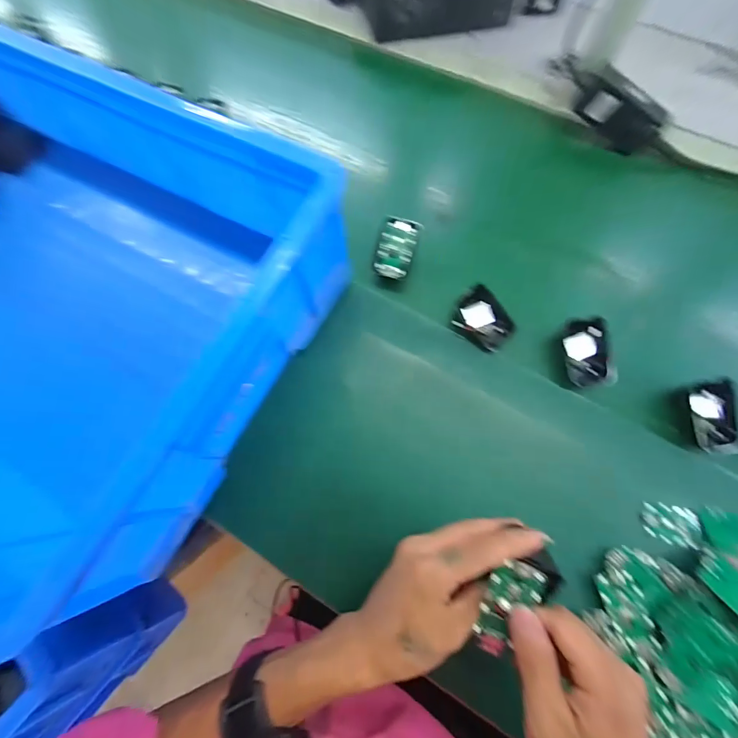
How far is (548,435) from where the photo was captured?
34.5 centimetres

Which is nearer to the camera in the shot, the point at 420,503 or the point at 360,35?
the point at 420,503

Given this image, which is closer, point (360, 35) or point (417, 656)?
point (417, 656)

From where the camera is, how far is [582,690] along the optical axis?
0.680 feet

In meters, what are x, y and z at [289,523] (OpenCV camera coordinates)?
(-0.090, 0.175, 0.403)

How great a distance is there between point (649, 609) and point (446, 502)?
0.610 feet

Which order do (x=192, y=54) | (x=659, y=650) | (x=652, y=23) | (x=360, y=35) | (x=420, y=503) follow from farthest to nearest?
(x=192, y=54), (x=652, y=23), (x=360, y=35), (x=420, y=503), (x=659, y=650)

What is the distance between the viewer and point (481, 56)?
0.598 metres

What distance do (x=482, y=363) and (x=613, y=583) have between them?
0.749 ft

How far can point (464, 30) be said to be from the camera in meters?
0.596

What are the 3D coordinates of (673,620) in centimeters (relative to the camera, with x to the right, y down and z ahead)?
(25.2, 20.8, 29.4)

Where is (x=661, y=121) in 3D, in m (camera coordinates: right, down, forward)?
(0.375, -0.317, 0.456)

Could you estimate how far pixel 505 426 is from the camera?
37.3cm

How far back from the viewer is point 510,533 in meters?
0.244

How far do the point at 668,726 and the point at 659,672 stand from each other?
3.6 centimetres

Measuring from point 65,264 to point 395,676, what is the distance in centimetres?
55.6

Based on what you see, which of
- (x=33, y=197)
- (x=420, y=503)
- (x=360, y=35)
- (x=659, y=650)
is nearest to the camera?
(x=659, y=650)

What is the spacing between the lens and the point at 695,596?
296 mm

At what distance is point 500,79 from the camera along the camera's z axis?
0.596 metres

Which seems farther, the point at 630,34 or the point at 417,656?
the point at 630,34

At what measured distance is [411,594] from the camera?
243 millimetres

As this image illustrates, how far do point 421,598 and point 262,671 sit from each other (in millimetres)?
139

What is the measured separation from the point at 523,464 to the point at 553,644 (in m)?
0.156
